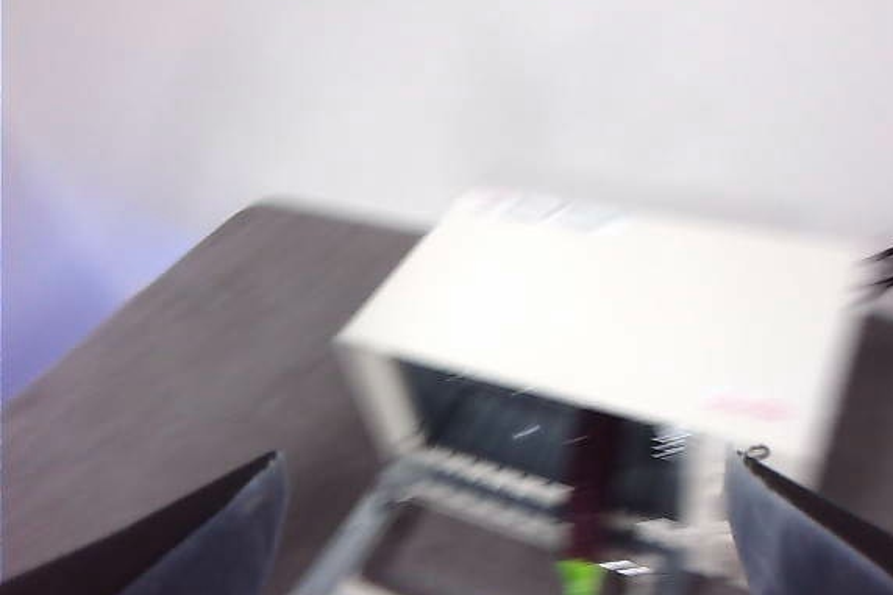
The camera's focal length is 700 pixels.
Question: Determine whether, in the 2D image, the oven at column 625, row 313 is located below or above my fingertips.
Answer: above

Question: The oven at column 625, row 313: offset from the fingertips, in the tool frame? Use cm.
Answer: 8.6 cm right, 10.8 cm down, 40.1 cm forward

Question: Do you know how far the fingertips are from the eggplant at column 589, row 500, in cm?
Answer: 42.6 cm

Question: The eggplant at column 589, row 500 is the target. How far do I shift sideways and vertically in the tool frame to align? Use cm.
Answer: 5.8 cm right, 24.0 cm down

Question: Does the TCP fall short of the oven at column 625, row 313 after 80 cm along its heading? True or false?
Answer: false

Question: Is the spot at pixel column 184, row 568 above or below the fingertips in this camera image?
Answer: below

